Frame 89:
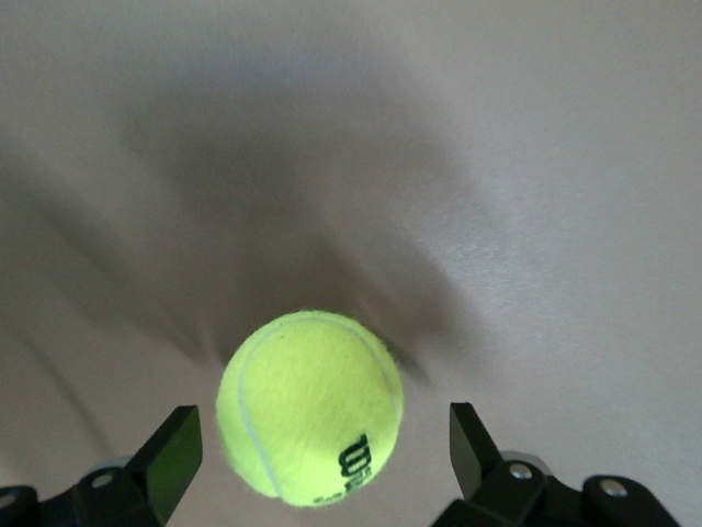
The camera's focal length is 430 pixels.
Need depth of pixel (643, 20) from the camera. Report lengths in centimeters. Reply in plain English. The scene depth at pixel (643, 20) is 14.8 centimeters.
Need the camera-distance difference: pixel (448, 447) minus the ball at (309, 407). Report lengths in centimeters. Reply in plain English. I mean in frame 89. Measured from the camera, pixel (448, 447) sits behind the ball at (309, 407) by 6.3 centimeters.
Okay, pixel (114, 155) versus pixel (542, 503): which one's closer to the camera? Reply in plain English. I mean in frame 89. Looking at pixel (114, 155) and pixel (542, 503), what sits nearer the lens is pixel (542, 503).
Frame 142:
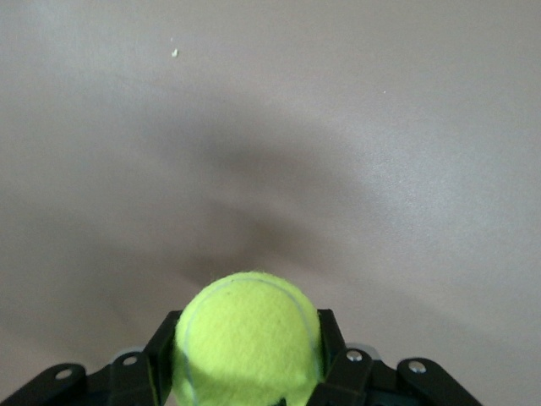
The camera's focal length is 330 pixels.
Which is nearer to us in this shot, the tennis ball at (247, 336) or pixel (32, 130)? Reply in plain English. Of pixel (32, 130) and the tennis ball at (247, 336), the one nearer the lens is the tennis ball at (247, 336).
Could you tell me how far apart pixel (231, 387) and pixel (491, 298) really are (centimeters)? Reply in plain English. Measured point to point, pixel (231, 387) and pixel (491, 298) are 20.1 centimeters apart.
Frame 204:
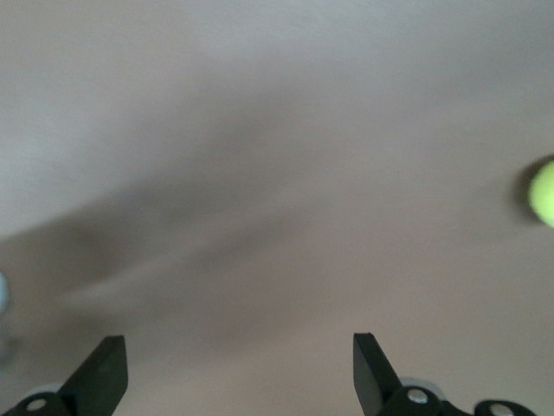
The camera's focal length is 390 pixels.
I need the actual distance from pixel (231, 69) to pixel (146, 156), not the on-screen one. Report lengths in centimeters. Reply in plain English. From pixel (231, 69) to pixel (146, 156) it is 11.1 centimeters.
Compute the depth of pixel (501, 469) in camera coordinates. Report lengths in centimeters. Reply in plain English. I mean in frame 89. In camera coordinates, pixel (501, 469) has a depth of 11.0 centimeters.
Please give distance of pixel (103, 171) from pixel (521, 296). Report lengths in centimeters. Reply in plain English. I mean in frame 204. Measured in 3D, the distance from pixel (103, 171) to pixel (521, 296) is 44.2 centimeters.
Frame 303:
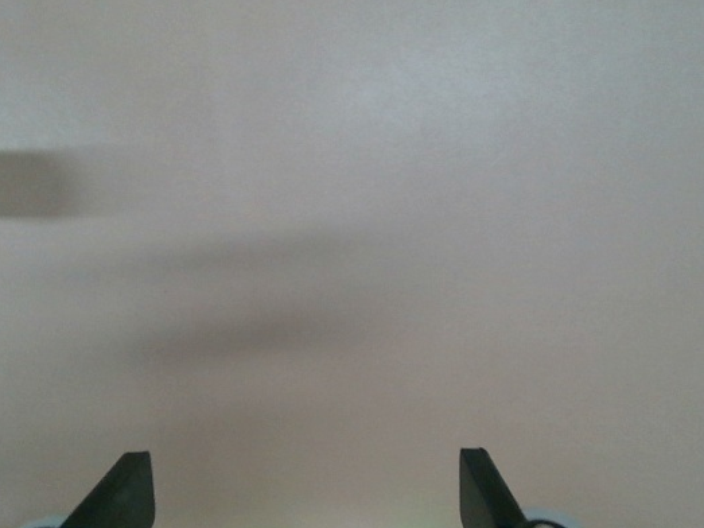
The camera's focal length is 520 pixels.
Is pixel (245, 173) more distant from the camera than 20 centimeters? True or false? true
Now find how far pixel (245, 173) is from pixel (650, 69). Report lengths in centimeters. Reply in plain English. Pixel (245, 173) lies at a distance from pixel (650, 69) of about 45.4 centimeters.
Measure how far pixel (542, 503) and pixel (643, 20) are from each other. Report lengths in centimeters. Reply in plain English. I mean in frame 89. Straight-line distance, pixel (542, 503) to pixel (643, 20): 16.1 centimeters.
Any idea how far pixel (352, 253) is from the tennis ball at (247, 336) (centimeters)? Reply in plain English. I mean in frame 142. The estimated distance from the tennis ball at (247, 336) to pixel (352, 253) is 13.4 centimeters.
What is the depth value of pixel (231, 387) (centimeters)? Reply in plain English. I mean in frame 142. The scene depth at pixel (231, 387) is 11.3 centimeters.
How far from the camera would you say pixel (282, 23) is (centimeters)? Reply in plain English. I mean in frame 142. Pixel (282, 23) appears at a camera distance of 22.5 centimeters.
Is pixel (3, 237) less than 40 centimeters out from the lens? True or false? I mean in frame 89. true
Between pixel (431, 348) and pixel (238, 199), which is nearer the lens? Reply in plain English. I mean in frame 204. The nearer to the camera, of pixel (238, 199) and pixel (431, 348), is pixel (238, 199).
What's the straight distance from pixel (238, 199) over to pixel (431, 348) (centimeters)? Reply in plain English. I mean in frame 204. A straight line from pixel (238, 199) to pixel (431, 348) would be 27.8 centimeters long.
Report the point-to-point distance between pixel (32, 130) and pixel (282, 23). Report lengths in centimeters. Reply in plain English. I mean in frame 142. The real-world distance between pixel (32, 130) and pixel (282, 23) is approximately 21.7 centimeters.
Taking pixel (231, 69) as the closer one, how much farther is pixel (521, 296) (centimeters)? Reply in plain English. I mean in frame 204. Relative to the camera, pixel (521, 296) is deeper than pixel (231, 69) by 9.0 centimeters.
